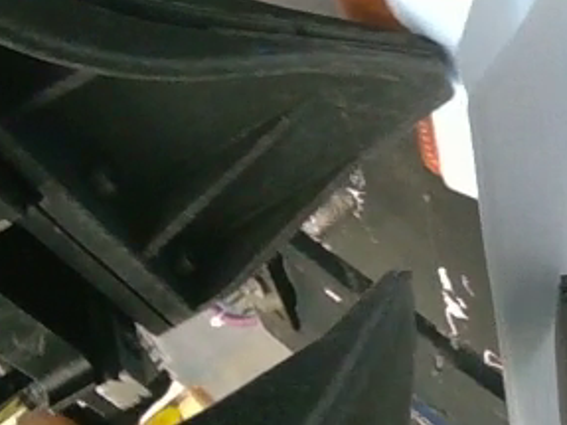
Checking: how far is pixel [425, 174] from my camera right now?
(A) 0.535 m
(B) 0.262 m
B
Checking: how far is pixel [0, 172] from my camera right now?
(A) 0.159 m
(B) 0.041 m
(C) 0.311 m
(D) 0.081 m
A
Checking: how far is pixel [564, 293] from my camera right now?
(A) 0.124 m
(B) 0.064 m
A
